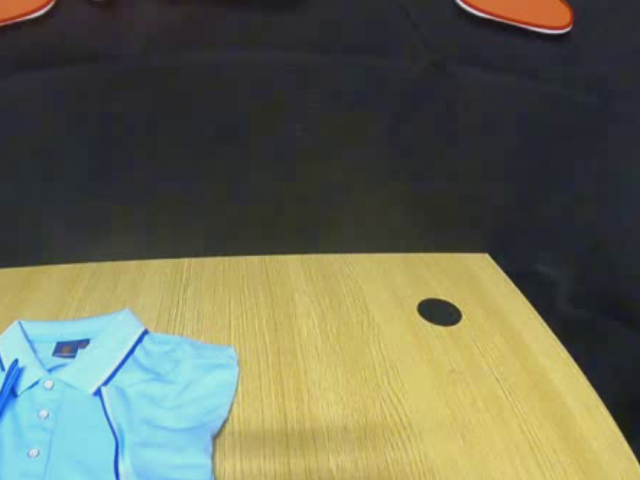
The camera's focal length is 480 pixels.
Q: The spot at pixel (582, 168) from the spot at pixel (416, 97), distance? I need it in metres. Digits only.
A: 0.266
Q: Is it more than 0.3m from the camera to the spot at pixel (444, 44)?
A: yes
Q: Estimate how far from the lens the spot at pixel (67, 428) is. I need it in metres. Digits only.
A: 0.303
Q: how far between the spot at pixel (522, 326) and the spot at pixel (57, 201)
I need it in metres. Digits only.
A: 0.580
